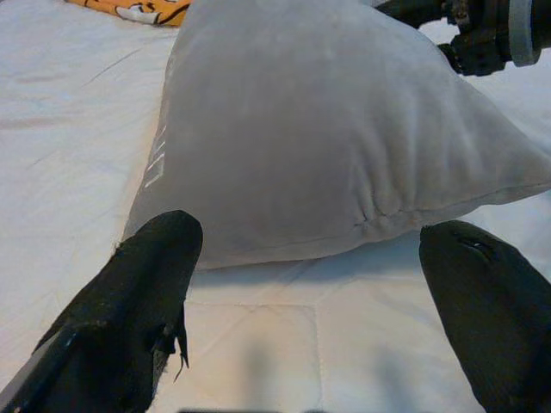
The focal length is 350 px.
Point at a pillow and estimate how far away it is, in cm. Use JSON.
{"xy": [322, 132], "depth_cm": 19.0}
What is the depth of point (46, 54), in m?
0.579
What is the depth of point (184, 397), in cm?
21.9
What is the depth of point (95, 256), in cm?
29.6
